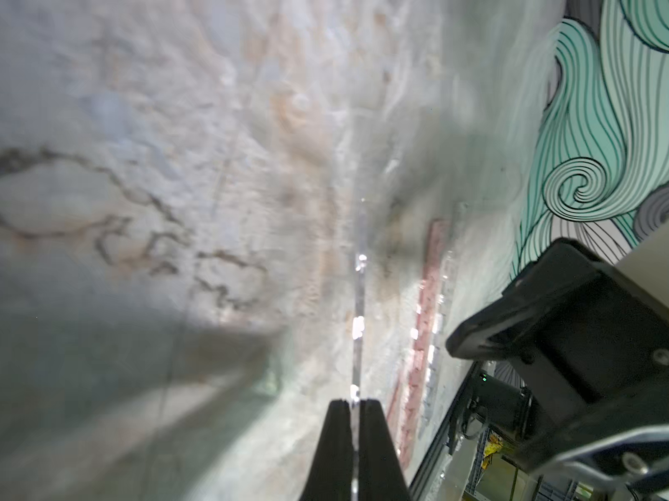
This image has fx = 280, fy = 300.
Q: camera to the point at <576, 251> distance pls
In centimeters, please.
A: 13.7
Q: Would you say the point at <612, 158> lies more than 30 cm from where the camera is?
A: yes
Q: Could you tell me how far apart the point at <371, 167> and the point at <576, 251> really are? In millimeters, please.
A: 117
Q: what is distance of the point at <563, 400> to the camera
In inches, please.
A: 5.4
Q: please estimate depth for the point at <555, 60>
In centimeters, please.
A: 50.5
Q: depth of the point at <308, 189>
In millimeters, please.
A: 92
